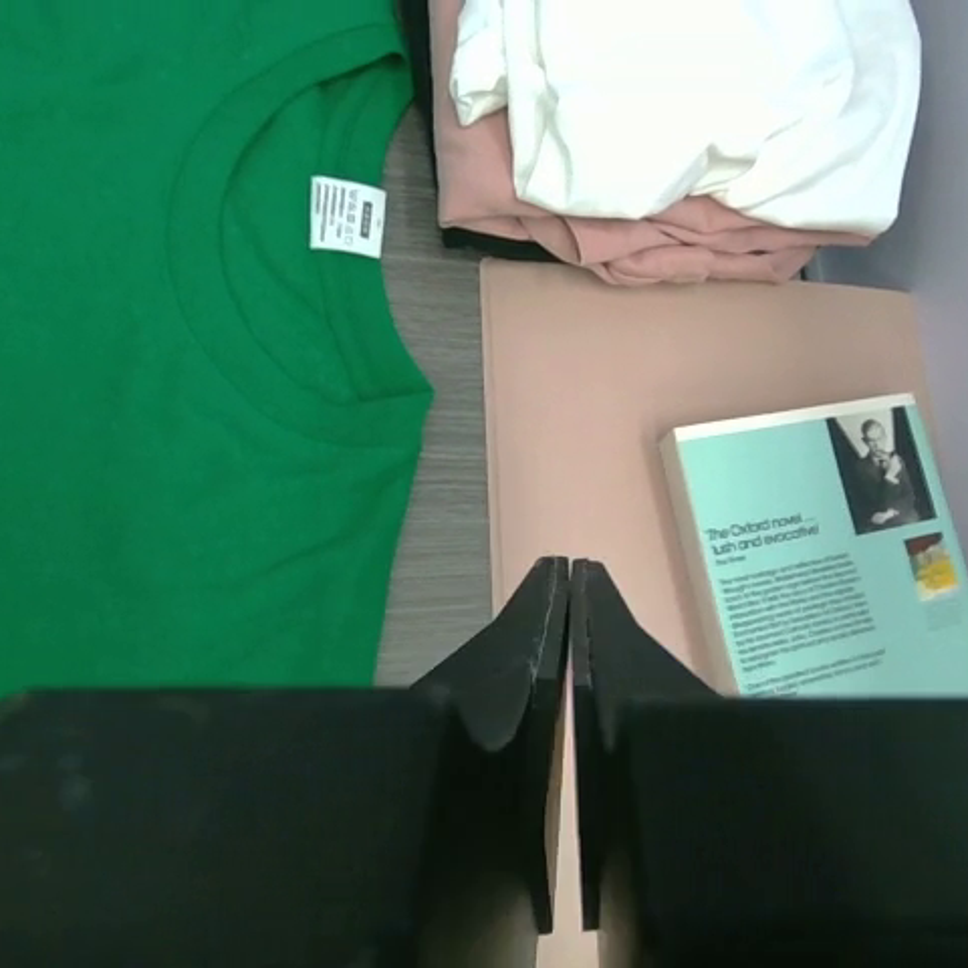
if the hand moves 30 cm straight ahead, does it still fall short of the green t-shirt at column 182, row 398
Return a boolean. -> False
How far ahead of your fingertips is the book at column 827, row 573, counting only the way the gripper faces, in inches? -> 4.3 in.
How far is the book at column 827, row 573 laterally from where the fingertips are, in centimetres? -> 11.0 cm right.
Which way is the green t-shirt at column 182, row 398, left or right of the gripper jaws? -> Left.
